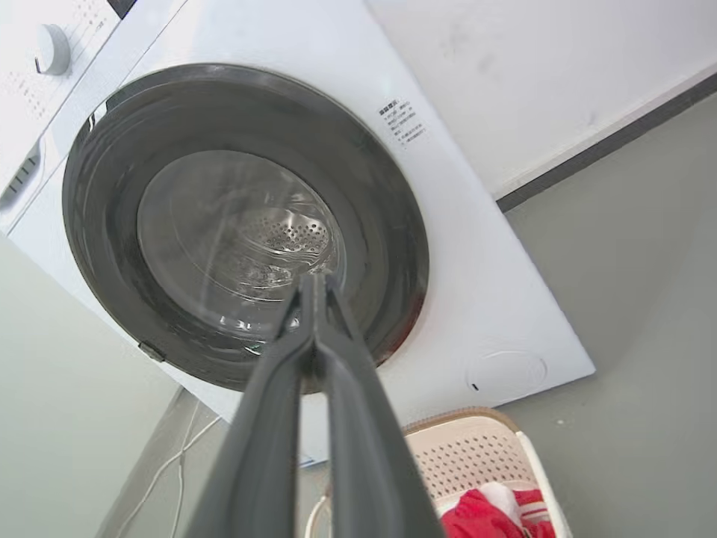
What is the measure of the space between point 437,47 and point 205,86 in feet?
2.354

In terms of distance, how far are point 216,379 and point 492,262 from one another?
18.25 inches

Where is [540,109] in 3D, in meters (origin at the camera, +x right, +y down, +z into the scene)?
(0.441, -0.391, 0.950)

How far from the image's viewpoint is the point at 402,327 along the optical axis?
1.655ft

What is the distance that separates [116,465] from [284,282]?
44.35 inches

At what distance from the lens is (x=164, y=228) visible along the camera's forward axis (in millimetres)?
520

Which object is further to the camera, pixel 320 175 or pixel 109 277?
pixel 109 277

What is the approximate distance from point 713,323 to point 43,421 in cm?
160.8

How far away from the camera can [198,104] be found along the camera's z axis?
36.5 centimetres

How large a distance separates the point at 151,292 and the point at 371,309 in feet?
1.136

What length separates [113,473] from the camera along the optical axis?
44.73 inches

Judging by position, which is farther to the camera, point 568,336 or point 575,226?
point 575,226

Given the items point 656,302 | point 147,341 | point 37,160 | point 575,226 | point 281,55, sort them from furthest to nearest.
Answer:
1. point 575,226
2. point 656,302
3. point 147,341
4. point 37,160
5. point 281,55

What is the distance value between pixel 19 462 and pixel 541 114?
1722 mm

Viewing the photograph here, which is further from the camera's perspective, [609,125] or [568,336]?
[609,125]

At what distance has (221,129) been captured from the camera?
0.391 m

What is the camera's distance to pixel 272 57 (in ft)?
1.204

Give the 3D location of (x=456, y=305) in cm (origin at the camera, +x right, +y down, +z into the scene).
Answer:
(13.2, 5.1, 52.8)

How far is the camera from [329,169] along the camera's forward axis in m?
0.402

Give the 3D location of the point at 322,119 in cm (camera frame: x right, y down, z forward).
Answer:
(-3.7, -14.8, 36.2)

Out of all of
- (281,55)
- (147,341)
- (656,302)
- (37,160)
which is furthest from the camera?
(656,302)

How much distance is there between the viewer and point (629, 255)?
757 mm

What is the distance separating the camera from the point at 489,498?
1.652ft
